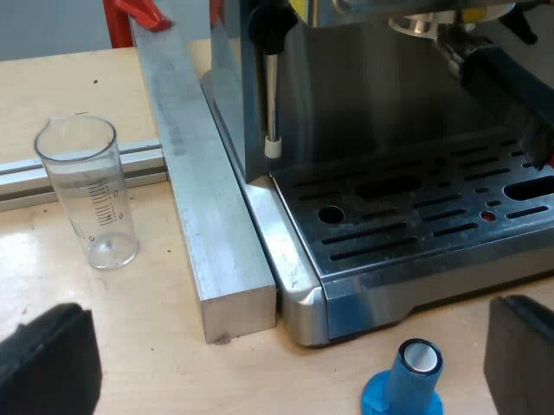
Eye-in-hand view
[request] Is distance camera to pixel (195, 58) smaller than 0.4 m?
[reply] no
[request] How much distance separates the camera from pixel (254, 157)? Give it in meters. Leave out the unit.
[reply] 0.400
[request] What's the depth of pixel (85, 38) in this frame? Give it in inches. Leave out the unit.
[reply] 29.2
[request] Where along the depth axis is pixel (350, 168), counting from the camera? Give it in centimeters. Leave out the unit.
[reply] 42.1
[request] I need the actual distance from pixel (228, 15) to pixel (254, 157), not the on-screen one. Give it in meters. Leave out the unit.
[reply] 0.102
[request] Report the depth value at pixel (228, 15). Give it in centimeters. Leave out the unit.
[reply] 36.6
